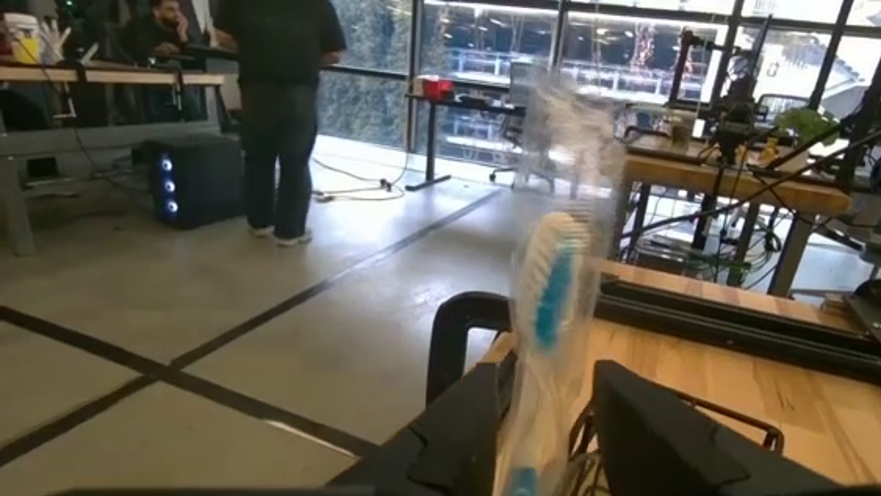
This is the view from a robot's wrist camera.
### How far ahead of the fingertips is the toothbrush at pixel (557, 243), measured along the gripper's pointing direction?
6mm.

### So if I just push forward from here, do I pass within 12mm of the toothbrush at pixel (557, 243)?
No.

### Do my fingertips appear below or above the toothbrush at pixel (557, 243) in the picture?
Below.

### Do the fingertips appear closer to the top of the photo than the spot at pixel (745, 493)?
Yes.

